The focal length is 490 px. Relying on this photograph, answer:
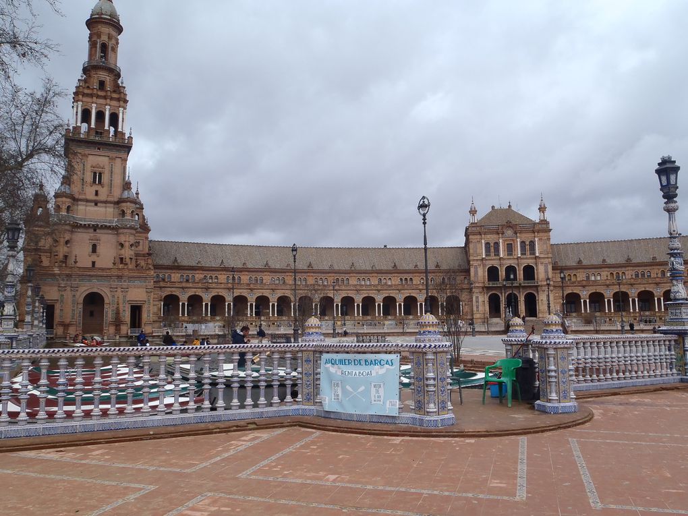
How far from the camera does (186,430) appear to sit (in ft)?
26.4

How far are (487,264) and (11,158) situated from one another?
2752 inches

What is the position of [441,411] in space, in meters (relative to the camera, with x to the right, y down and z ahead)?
(1.64, 2.58, 8.23)

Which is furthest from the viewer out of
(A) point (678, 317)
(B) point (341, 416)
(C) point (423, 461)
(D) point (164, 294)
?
(D) point (164, 294)

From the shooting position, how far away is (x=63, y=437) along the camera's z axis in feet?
24.8

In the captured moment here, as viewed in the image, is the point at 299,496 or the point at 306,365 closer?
the point at 299,496

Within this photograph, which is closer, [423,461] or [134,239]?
[423,461]

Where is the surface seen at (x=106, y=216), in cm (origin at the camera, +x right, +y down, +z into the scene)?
(-2612, -461, 5381)

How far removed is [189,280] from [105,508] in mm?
70243

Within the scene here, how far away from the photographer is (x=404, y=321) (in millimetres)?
61594

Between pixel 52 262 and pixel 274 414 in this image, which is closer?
pixel 274 414

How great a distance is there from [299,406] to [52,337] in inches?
1857

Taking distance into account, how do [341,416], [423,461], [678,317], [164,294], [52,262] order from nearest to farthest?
[423,461]
[341,416]
[678,317]
[52,262]
[164,294]

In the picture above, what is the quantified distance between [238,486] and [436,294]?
233 ft

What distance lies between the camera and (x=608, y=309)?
7800 cm

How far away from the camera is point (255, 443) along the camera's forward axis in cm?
756

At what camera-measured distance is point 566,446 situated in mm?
7141

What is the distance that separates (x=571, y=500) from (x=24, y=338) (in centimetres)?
2556

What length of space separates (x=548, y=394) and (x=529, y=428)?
1.60 meters

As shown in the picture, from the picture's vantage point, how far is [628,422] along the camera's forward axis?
8.70 meters

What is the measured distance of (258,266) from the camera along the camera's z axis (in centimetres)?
7794

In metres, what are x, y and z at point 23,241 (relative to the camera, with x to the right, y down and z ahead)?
(-20.19, -1.06, 30.81)

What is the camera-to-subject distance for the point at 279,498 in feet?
17.0
